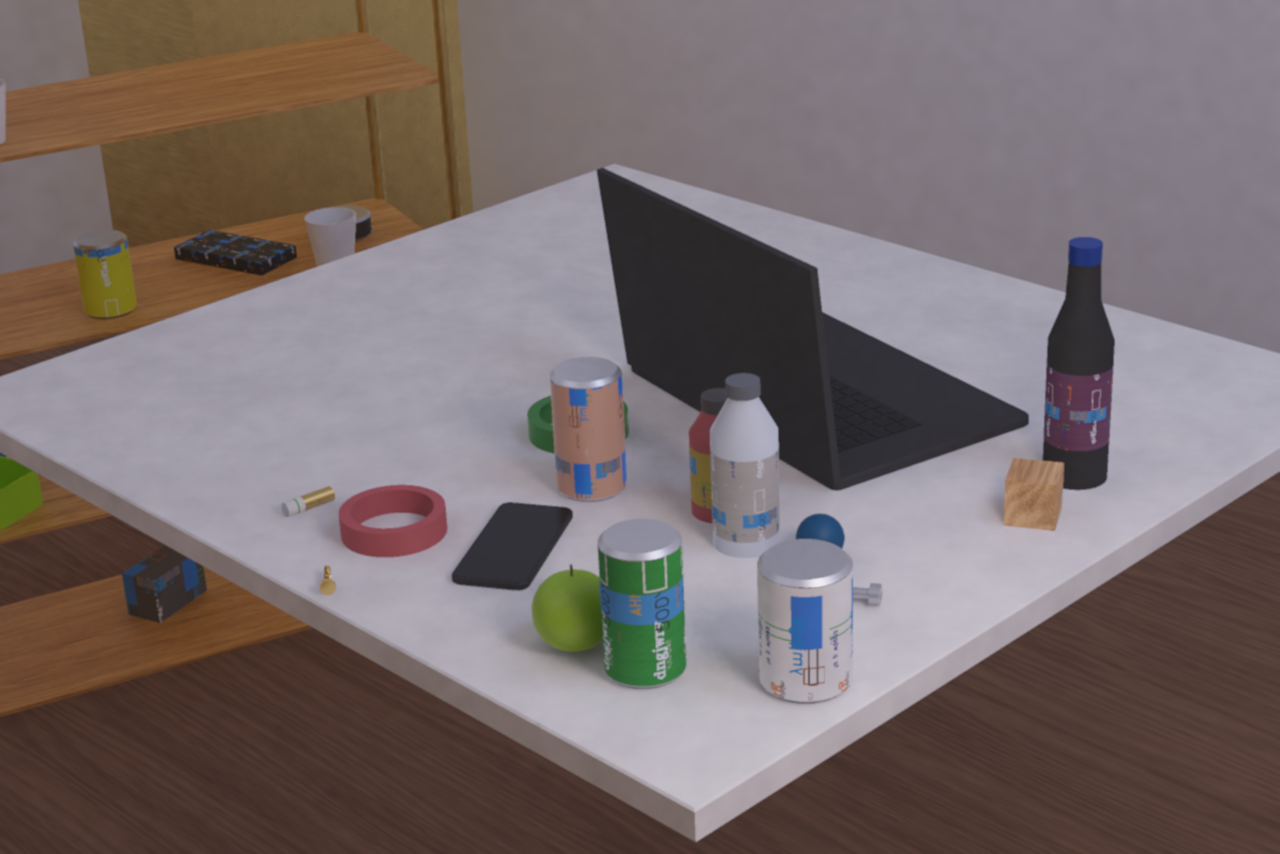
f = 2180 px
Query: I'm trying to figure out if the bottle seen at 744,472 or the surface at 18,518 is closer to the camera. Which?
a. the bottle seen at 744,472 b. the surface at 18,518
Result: a
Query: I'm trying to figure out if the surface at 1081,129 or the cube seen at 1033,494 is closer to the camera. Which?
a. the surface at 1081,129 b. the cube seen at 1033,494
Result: b
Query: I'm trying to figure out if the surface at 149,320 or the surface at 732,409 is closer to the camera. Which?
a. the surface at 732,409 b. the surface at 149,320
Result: a
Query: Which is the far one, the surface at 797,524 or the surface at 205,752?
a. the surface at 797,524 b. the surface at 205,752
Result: b
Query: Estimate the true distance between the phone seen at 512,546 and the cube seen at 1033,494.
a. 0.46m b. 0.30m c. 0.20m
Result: a
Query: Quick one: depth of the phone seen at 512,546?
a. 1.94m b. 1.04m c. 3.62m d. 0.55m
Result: a
